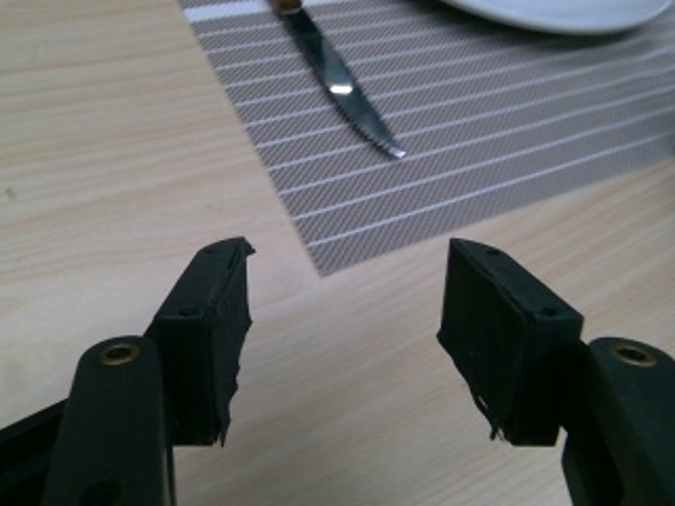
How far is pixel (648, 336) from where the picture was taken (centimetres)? 17.0
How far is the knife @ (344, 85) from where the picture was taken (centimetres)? 21.0
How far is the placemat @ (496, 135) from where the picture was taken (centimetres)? 21.2
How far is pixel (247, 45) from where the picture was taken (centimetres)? 21.9
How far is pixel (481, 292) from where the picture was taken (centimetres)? 8.7
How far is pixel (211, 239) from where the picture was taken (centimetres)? 16.0
